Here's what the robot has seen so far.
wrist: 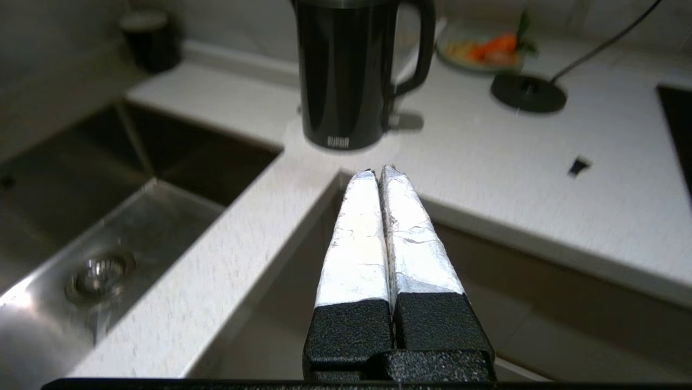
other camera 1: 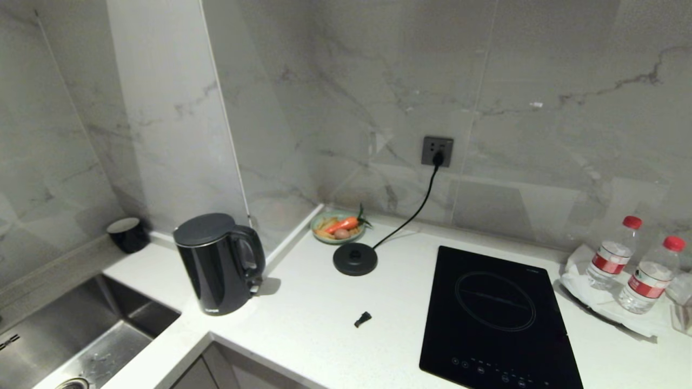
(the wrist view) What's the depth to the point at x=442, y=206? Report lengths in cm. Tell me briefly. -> I'd say 49.8 centimetres.
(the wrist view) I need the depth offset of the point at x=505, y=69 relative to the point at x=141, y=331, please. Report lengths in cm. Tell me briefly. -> 36.5 centimetres farther.
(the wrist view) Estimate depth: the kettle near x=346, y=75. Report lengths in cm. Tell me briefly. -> Depth: 47.4 centimetres.
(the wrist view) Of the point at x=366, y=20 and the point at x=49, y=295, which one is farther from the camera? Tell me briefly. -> The point at x=49, y=295 is more distant.
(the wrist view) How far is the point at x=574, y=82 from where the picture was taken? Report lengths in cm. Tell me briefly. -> Approximately 69.7 centimetres.
